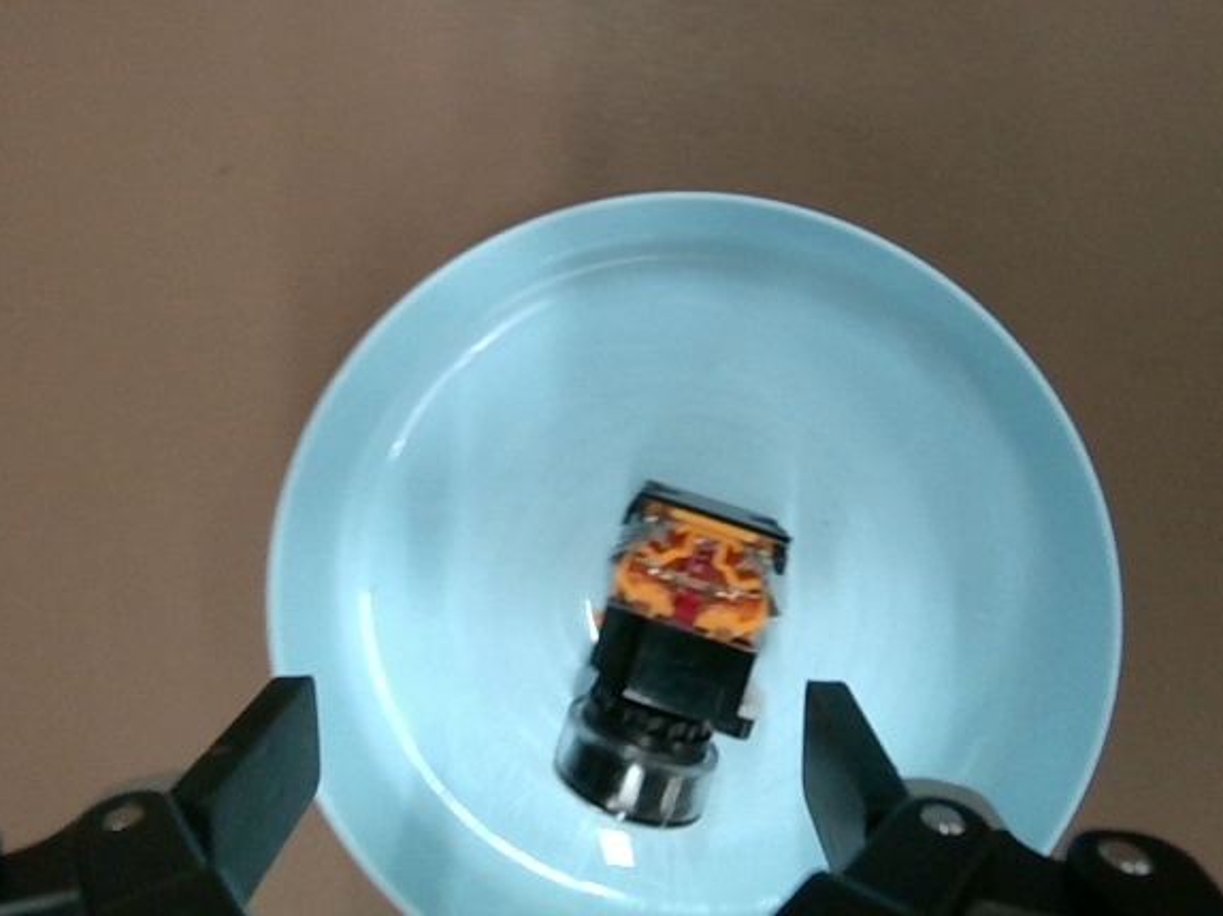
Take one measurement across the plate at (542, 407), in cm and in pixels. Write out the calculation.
Real size ~ 18.3 cm
Edge pixels: (271, 554), (1115, 554)
Apparent size = 1115 - 271 = 844 px
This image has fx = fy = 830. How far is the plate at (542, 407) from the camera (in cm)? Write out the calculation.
Depth = focal length * real size / apparent size = 830 * 18.3 / 844 = 18.0 cm
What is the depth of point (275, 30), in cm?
20.3
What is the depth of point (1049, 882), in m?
0.100
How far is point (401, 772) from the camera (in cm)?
19.7
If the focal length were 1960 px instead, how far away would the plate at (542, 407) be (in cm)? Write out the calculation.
Depth = focal length * real size / apparent size = 1960 * 18.3 / 844 = 42.5 cm
